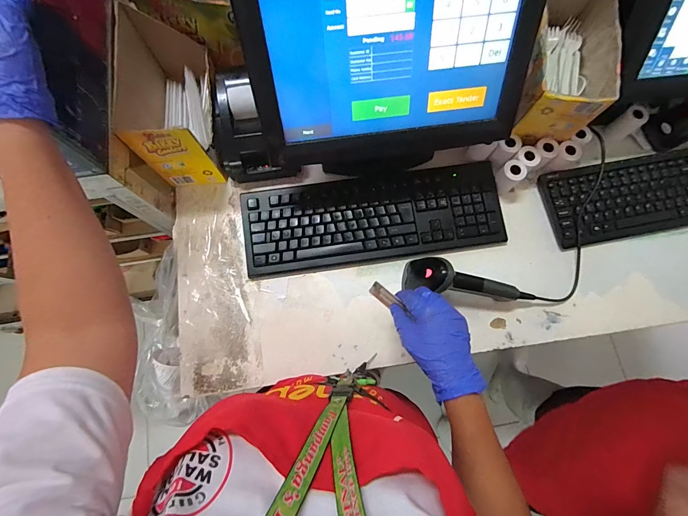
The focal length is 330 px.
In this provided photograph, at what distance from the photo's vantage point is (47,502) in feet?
0.633

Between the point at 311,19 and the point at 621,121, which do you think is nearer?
the point at 311,19

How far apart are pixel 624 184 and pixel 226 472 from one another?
0.744 metres

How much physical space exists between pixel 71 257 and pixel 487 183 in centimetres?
59.5

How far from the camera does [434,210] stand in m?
0.571

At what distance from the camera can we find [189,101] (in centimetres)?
62.3

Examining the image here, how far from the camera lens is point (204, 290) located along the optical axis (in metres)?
0.555

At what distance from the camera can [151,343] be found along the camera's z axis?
0.669 meters

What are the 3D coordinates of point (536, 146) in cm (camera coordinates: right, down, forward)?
(33.7, -19.5, 57.4)

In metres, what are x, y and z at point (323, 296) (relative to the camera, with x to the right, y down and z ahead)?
(-0.036, 0.066, 0.557)

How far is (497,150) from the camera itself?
0.579m

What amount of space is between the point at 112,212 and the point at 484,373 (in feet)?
4.885

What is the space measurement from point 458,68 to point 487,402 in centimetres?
131.2

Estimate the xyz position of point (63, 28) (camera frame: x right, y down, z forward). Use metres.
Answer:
(-0.335, -0.274, 0.391)

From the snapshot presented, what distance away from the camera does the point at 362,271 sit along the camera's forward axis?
1.851 ft

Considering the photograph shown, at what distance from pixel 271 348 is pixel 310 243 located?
7.27 inches

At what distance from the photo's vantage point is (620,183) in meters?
0.589

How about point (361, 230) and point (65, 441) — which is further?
point (361, 230)

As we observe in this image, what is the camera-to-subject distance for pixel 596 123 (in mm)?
654

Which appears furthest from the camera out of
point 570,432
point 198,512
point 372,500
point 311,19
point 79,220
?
point 570,432

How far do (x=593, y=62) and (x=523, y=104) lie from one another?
0.485 ft

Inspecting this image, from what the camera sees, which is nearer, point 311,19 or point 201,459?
point 201,459

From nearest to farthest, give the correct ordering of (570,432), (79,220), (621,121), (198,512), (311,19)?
(198,512)
(79,220)
(311,19)
(621,121)
(570,432)
